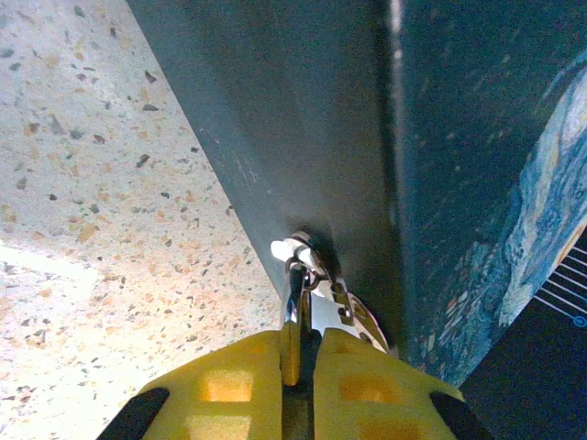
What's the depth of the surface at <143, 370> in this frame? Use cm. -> 13.3 cm or so.
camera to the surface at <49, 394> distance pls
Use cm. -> The surface at <49, 394> sits about 11.2 cm away.
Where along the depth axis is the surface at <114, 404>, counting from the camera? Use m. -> The camera is 0.131 m from the surface at <114, 404>.
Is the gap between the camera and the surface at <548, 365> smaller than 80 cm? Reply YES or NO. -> YES.
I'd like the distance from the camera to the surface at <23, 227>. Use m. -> It's about 0.086 m away.
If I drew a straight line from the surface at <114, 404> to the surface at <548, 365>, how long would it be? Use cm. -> ~69.2 cm
